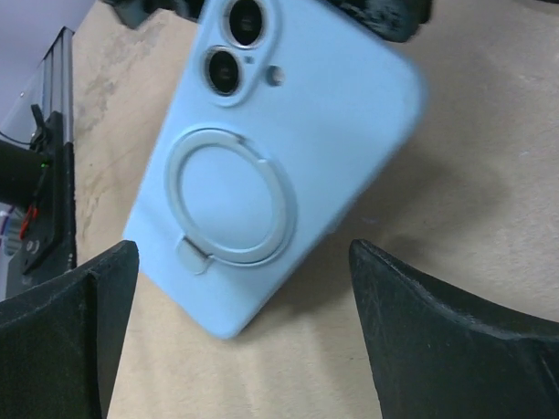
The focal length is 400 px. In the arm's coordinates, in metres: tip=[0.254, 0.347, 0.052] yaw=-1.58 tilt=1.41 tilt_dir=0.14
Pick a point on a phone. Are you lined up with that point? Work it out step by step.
Phone: at (295, 112)
Where the gripper would land if it went straight down: (249, 249)
Gap right in the picture: about 0.042 m
Gap up in the picture: about 0.029 m
Picture right, in the arm's axes = (cos(yaw), sin(yaw)) = (cos(-1.58), sin(-1.58)) = (-0.009, -1.000)
Picture up, in the arm's axes = (-sin(yaw), cos(yaw)) = (1.000, -0.009)
Move = gap right * picture right + gap up * picture up = 0.042 * (-0.009, -1.000) + 0.029 * (1.000, -0.009) = (0.029, -0.042) m
Goal = tip + move = (0.254, 0.347) + (0.029, -0.042) = (0.283, 0.305) m
Length of the move = sqrt(0.029^2 + (-0.042)^2) = 0.051 m
Lined up (within 0.02 m)? 0.051 >= 0.02, so no
